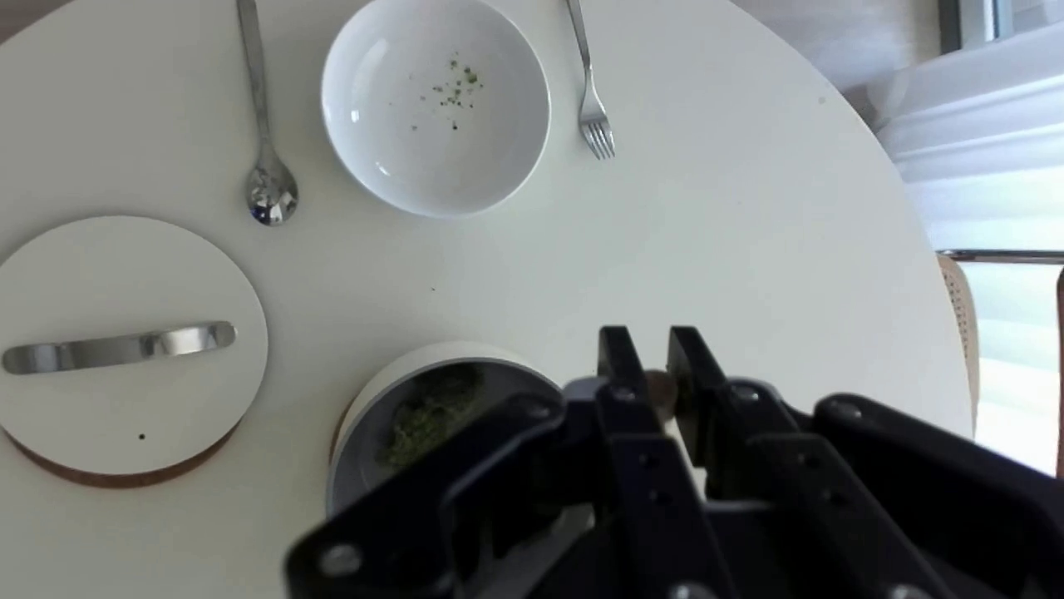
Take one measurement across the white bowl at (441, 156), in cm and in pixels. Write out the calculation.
True size ≈ 17.8 cm
Edge pixels: (322, 108), (549, 108)
Size in pixels = 549 - 322 = 227 px
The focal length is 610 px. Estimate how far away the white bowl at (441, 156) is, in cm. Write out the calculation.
Distance = focal length · true size / size in pixels = 610 · 17.8 / 227 = 47.8 cm
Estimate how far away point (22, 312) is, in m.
0.460
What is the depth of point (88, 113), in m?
0.466
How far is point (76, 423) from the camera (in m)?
0.473
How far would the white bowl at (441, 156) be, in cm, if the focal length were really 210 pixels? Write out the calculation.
Distance = focal length · true size / size in pixels = 210 · 17.8 / 227 = 16.5 cm
